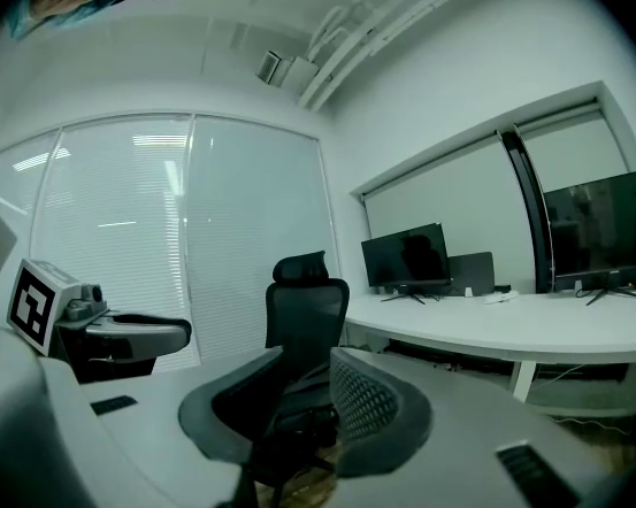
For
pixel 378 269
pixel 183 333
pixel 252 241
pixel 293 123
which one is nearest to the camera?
pixel 183 333

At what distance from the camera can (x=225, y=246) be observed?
1042 mm

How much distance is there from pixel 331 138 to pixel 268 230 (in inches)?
54.78

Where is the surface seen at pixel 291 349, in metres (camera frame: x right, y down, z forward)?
(-0.132, 0.500, 0.829)

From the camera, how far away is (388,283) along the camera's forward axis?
1259 mm

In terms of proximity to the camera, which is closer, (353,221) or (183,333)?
(183,333)

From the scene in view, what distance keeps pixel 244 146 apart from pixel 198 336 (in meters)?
1.434

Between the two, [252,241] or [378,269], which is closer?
[252,241]

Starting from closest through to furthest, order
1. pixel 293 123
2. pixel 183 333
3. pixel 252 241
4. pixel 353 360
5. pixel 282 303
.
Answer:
pixel 353 360 < pixel 183 333 < pixel 282 303 < pixel 252 241 < pixel 293 123

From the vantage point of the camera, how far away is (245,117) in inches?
48.53

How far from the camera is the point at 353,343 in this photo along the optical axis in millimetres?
1496

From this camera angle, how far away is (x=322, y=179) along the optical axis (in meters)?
1.639

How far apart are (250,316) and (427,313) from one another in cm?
105.1

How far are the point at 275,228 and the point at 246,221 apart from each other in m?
0.219

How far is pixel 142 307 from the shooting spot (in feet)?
2.252

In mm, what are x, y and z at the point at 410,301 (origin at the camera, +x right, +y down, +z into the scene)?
(626, 317, 1100)

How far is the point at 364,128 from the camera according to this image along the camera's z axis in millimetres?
1548

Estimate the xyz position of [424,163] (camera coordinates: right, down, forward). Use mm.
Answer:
(901, -753, 1271)

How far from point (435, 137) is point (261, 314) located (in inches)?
69.85

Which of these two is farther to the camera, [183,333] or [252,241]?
[252,241]

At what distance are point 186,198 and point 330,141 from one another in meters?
1.587

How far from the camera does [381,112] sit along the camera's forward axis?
4.454ft

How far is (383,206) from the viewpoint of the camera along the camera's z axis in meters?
1.648
